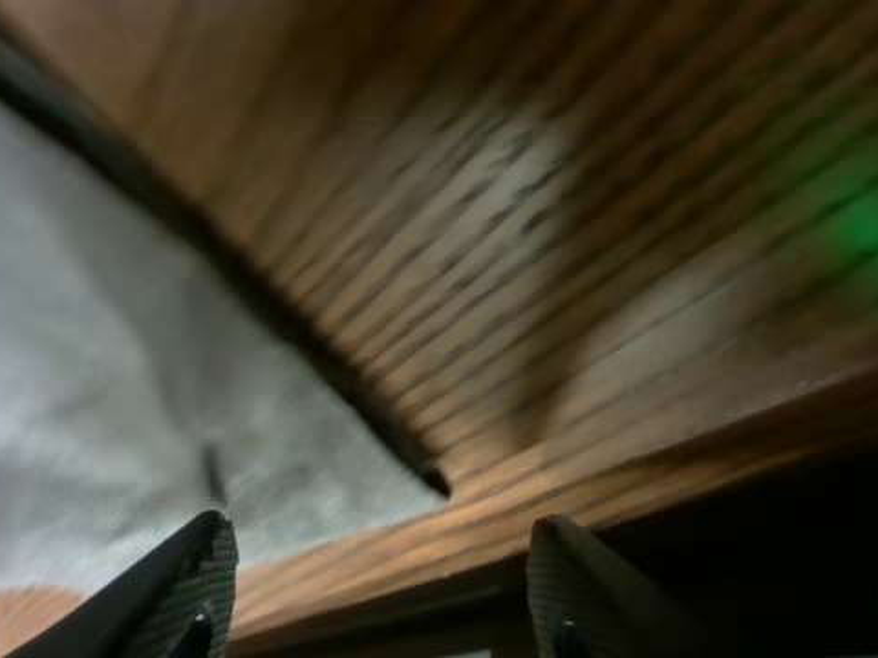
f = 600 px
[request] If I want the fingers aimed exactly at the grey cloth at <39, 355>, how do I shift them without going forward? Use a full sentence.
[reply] Before approaching the grey cloth at <39, 355>, the arm must first move 2.0 inches to the left and 1.2 inches up.
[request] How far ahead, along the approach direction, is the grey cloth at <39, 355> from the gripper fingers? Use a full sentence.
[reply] The gripper's remaining advance to be level with the grey cloth at <39, 355> is 0.3 inches.
